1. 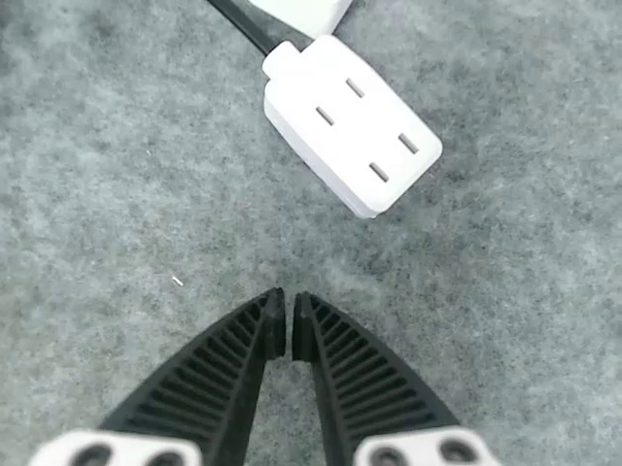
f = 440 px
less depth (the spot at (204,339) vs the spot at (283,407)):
spot at (204,339)
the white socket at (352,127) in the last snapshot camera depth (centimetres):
12.6
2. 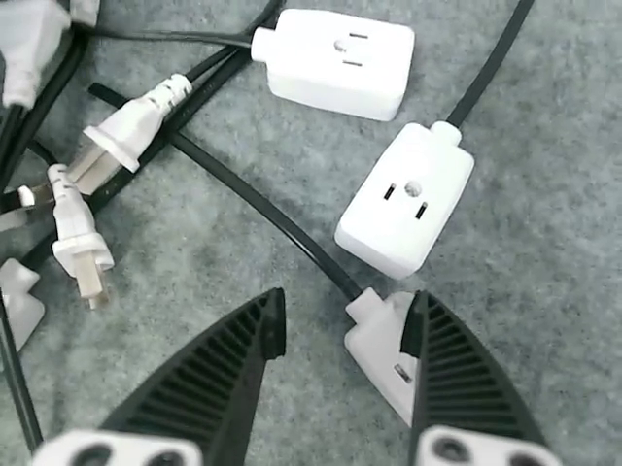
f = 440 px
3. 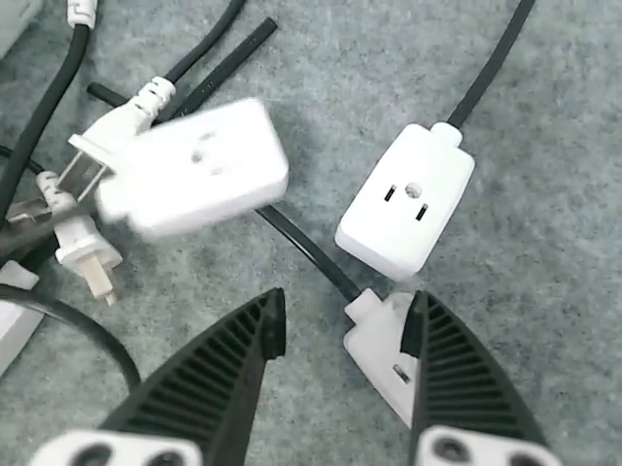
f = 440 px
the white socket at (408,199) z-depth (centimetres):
14.4
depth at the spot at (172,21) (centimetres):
17.7
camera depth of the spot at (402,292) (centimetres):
16.2
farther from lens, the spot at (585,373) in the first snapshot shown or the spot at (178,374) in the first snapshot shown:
spot at (585,373) in the first snapshot shown
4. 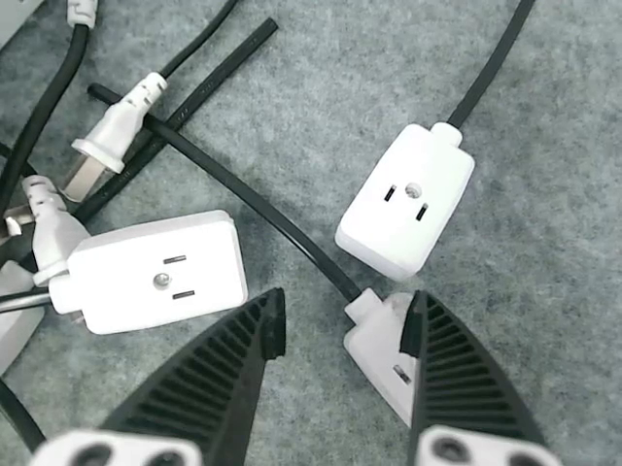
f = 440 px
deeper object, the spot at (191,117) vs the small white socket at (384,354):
spot at (191,117)
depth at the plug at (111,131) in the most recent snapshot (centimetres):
15.0
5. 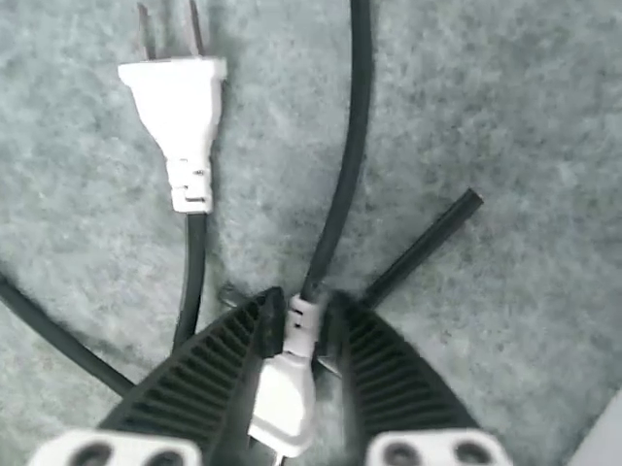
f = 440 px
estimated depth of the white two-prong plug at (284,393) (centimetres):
11.7
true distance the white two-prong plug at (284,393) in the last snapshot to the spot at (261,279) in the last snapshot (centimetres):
3.2
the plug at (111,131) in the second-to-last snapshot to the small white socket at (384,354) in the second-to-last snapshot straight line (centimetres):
11.8
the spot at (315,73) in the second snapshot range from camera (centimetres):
15.5
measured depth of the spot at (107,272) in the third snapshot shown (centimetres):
14.8
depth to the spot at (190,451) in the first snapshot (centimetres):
7.0
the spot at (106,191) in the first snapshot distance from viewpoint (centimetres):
13.6
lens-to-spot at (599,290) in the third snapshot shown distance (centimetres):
16.4
